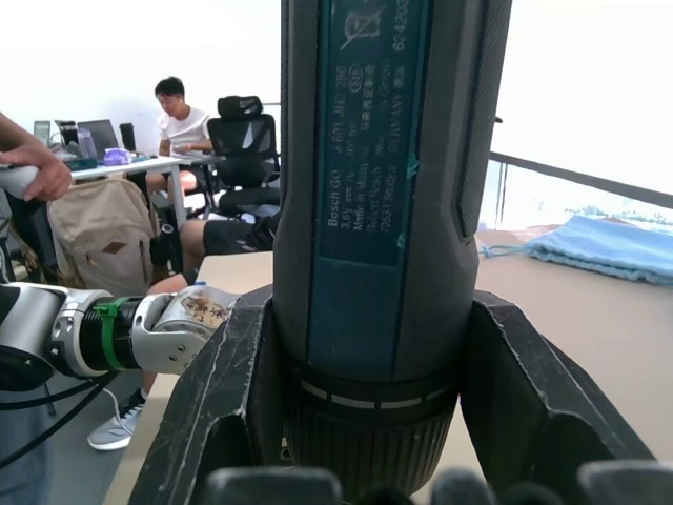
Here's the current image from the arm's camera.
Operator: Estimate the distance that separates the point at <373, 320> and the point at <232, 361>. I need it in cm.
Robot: Around 2.3 cm.
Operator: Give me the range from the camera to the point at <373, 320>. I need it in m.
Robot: Approximately 0.068 m.
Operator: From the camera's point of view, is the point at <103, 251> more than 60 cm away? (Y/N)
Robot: Y
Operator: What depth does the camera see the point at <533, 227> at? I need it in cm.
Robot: I'd say 78.5 cm.
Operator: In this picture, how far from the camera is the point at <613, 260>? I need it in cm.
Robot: Close to 57.5 cm.
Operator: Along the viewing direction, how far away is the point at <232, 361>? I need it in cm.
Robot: Roughly 6.4 cm from the viewpoint.
